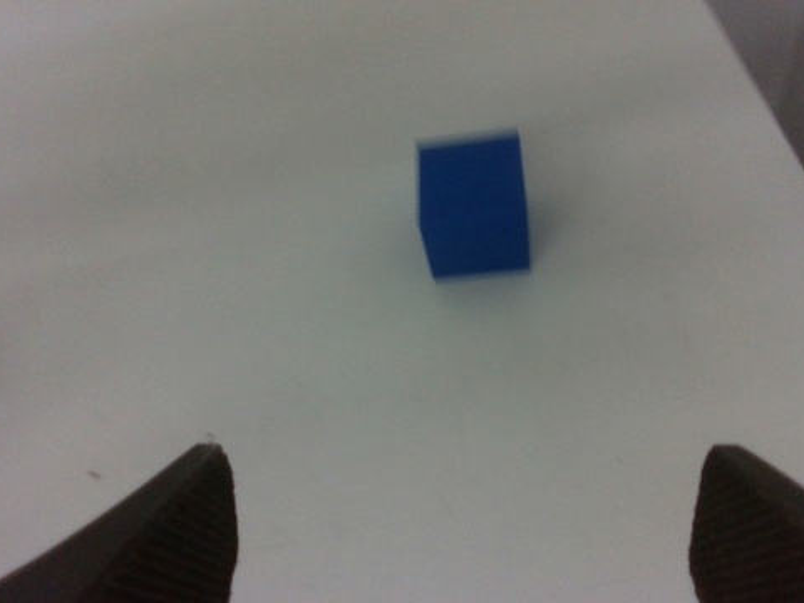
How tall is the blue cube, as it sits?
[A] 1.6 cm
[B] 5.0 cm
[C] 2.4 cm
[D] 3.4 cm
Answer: B
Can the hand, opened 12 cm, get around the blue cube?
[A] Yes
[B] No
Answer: A
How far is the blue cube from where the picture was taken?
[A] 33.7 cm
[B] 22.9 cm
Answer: A
